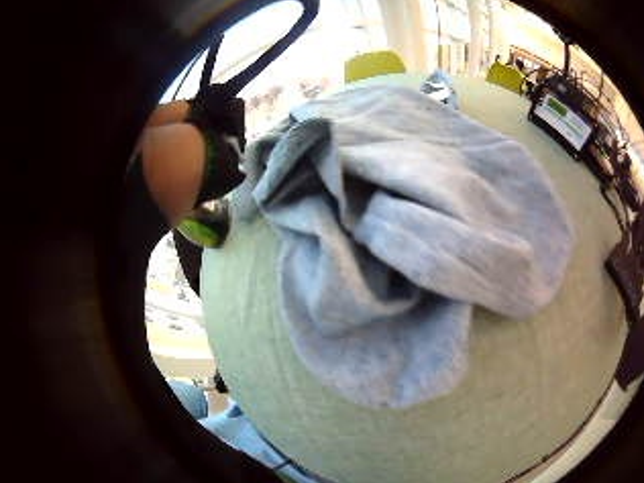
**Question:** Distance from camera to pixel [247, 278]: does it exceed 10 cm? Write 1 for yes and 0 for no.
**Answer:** 1

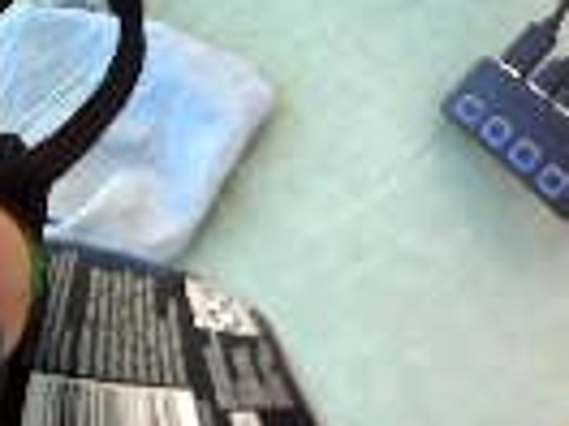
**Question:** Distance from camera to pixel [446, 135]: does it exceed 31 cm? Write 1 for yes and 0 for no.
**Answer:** 0

